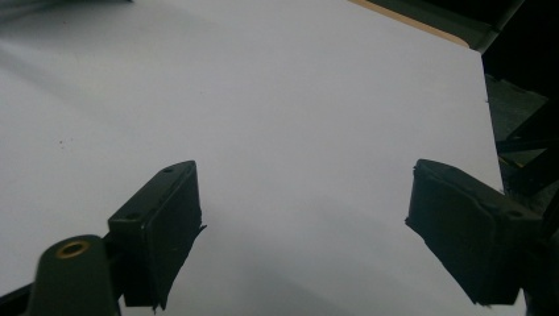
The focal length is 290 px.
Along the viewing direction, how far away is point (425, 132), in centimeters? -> ~23.1 centimeters.
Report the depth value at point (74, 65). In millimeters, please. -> ~191 millimeters.
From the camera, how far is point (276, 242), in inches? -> ~5.5 inches.
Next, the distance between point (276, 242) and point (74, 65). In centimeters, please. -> ~17.9 centimeters.
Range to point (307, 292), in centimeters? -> ~12.8 centimeters.
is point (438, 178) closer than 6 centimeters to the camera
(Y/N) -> N.
